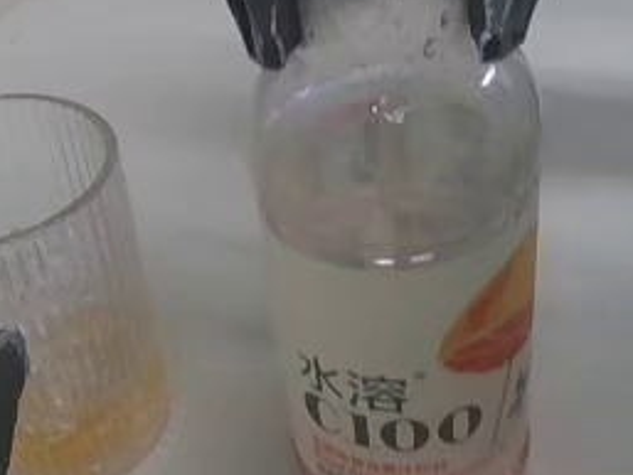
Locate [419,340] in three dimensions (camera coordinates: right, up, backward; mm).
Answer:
(20, -21, -196)

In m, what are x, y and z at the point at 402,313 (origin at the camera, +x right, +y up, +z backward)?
(0.017, -0.015, -0.192)

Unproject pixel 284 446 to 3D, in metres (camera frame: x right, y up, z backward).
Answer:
(-0.009, -0.060, -0.278)

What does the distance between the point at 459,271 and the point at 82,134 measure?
4.50 inches

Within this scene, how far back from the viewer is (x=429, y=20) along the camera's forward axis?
0.168 meters

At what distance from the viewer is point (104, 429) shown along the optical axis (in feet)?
0.854

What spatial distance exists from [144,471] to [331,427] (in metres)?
0.078

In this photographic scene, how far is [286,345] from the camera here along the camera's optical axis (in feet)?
0.711

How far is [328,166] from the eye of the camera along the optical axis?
0.182 m

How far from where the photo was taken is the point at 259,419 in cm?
28.7

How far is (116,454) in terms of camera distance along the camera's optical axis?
0.880 ft

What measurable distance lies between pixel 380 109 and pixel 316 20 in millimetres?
19

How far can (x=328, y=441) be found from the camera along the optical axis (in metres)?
0.225

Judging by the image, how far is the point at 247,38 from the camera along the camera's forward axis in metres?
0.180

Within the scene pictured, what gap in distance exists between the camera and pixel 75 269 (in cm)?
22.8
